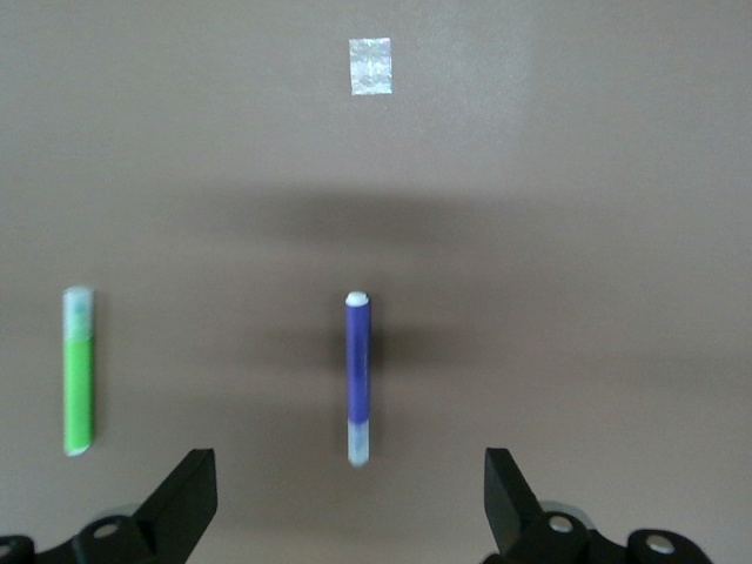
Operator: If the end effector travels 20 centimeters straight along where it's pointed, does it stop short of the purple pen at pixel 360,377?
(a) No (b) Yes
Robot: a
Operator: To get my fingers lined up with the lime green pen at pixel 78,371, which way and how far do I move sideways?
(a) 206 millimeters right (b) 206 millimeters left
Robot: b
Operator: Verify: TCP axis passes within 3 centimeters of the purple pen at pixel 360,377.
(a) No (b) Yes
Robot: b
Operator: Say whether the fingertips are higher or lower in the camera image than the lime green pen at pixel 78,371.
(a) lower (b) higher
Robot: a
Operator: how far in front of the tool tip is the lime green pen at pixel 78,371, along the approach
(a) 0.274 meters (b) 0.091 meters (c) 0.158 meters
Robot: c
